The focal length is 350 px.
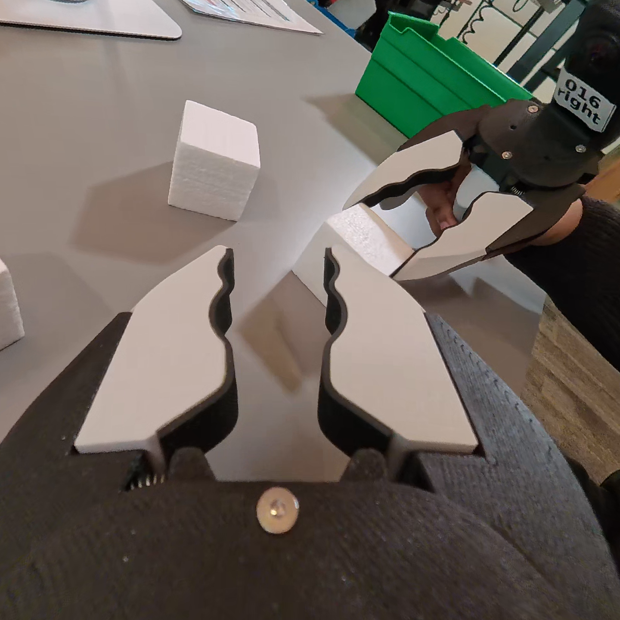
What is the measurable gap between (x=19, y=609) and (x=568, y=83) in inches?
11.87

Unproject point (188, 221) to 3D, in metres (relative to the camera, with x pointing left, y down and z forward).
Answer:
(0.081, -0.059, 0.217)

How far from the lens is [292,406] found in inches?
7.37

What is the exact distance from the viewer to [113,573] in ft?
0.15

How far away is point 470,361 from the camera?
8.3cm

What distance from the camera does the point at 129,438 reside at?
6.4 cm

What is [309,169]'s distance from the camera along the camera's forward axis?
1.047 ft

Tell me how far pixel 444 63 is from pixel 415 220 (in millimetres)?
218

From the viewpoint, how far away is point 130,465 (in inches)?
2.36

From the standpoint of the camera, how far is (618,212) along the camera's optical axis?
0.29 m

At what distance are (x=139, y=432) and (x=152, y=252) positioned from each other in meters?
0.15

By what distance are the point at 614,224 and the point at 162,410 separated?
352mm

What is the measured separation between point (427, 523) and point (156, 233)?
0.20m

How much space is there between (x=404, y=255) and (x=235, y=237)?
11.2cm

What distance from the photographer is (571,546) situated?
5.7 cm

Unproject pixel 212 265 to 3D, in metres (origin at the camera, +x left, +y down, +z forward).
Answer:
(0.032, -0.015, 0.109)

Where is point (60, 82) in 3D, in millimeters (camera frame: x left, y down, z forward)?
(185, -168, 225)

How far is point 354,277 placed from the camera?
10.7cm
